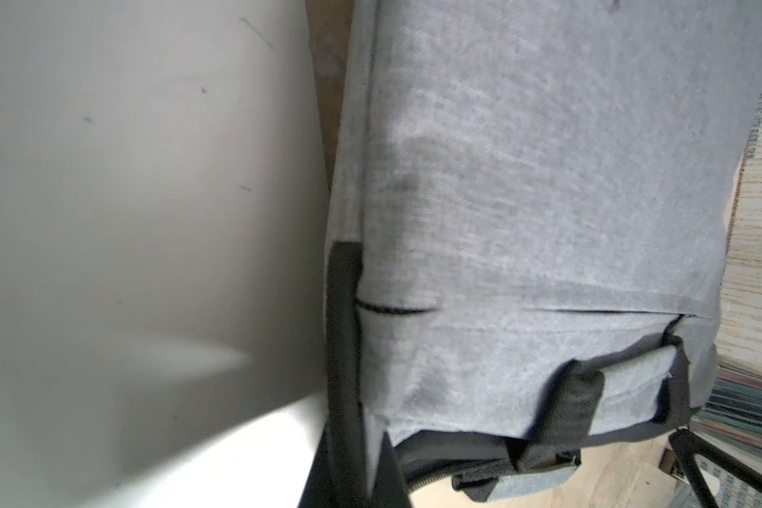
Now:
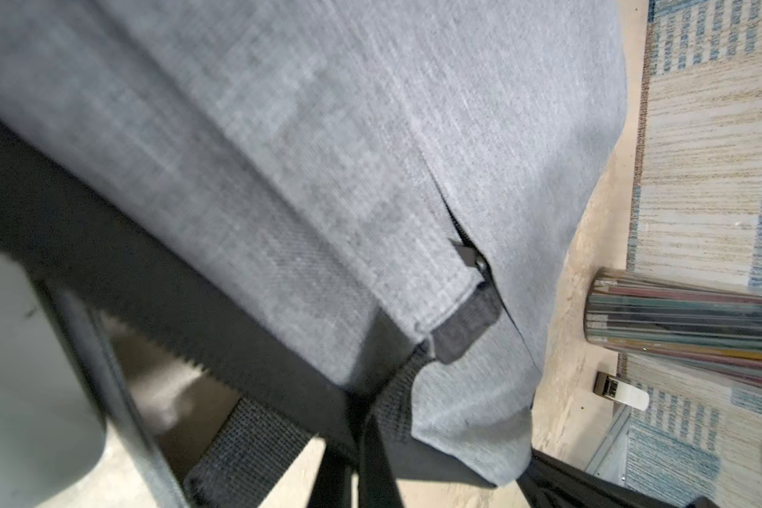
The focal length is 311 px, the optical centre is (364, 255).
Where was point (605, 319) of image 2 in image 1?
hidden
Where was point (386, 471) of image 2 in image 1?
on the gripper
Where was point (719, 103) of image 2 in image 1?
out of view
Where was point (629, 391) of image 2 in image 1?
hidden
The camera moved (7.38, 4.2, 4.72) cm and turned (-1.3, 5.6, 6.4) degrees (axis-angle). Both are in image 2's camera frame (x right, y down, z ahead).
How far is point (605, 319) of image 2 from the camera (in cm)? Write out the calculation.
Same point in image 1: hidden, so can't triangulate
Estimated depth ≈ 33.3 cm
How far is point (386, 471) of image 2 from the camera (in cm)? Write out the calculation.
Same point in image 1: it moves with the camera, so can't triangulate
Estimated depth ≈ 7.0 cm
